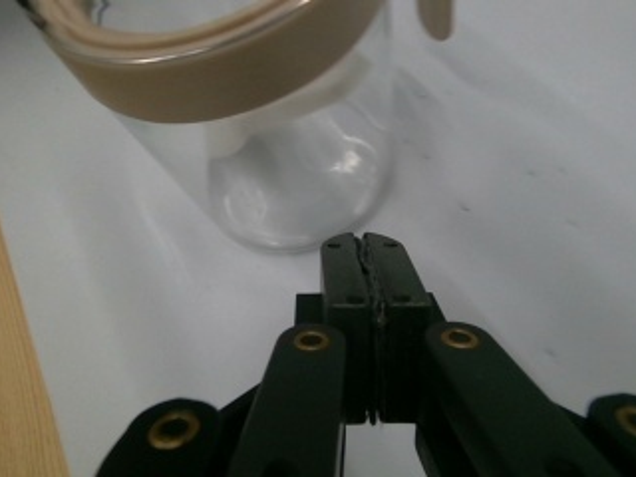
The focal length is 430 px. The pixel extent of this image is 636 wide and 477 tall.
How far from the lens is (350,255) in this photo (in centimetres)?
9.5

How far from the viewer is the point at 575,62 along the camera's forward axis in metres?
0.168

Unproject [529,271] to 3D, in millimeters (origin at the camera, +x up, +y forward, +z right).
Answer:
(-11, 140, 69)

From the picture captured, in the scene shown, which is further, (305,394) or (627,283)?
(627,283)

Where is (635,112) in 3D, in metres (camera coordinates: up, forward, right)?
(0.046, 0.155, 0.116)

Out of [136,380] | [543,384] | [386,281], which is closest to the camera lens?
[386,281]

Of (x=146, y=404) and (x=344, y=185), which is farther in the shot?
(x=344, y=185)

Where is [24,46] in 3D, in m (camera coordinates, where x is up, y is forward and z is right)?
(0.104, 0.233, -0.159)

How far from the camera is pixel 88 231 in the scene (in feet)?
0.581

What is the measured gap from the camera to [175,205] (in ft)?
0.574

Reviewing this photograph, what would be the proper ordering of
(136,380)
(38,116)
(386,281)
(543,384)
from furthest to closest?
(38,116) → (136,380) → (543,384) → (386,281)

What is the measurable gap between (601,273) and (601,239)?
12 millimetres

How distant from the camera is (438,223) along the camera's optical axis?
0.498 feet

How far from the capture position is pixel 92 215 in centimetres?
18.0

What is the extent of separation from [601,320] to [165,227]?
0.155 metres

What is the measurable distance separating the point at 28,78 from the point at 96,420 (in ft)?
0.590

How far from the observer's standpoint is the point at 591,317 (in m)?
0.131

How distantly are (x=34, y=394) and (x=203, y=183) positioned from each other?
0.106 m

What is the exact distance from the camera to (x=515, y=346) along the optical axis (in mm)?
132

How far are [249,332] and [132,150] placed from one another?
102 mm

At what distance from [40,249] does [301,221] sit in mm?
109

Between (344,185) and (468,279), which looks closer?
(468,279)

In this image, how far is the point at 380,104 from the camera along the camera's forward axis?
177 millimetres
